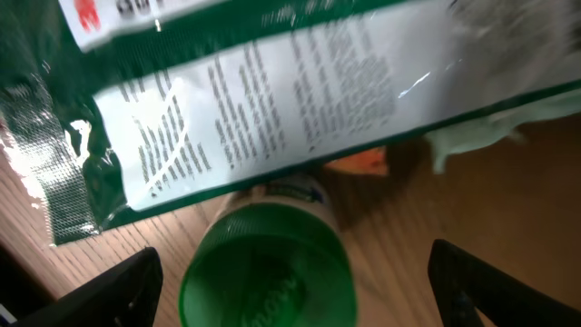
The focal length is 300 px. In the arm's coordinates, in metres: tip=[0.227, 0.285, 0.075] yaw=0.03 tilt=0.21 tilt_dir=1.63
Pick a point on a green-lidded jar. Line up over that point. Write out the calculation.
Green-lidded jar: pixel (267, 278)
Going straight down, the gripper lands at: (287, 270)
Offset right in the image ≈ -0.006 m
Offset up in the image ≈ -0.001 m
Image right, in the arm's axes = (cos(yaw), sin(yaw)) = (cos(0.03), sin(0.03)) = (1.000, 0.030)
Image up, in the arm's axes = (-sin(yaw), cos(yaw)) = (-0.030, 1.000)
Move = offset right * image right + offset up * image up = -0.006 * (1.000, 0.030) + (-0.001) * (-0.030, 1.000) = (-0.006, -0.001) m
New position = tip + move = (0.227, 0.285) + (-0.006, -0.001) = (0.221, 0.284) m
Distance to move = sqrt((-0.006)^2 + (-0.001)^2) = 0.006 m
Lined up before the move (within 0.02 m)? 0.006 < 0.02, so yes
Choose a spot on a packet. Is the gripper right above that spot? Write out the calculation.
Packet: pixel (176, 100)
Going straight down, the gripper lands at: (287, 270)
Offset right in the image ≈ -0.042 m
Offset up in the image ≈ 0.053 m
Image right, in the arm's axes = (cos(yaw), sin(yaw)) = (cos(0.03), sin(0.03)) = (1.000, 0.030)
Image up, in the arm's axes = (-sin(yaw), cos(yaw)) = (-0.030, 1.000)
Move = offset right * image right + offset up * image up = -0.042 * (1.000, 0.030) + 0.053 * (-0.030, 1.000) = (-0.044, 0.052) m
New position = tip + move = (0.227, 0.285) + (-0.044, 0.052) = (0.183, 0.337) m
Distance to move = sqrt((-0.044)^2 + 0.052^2) = 0.068 m
Lined up (within 0.02 m)? 0.068 >= 0.02, so no
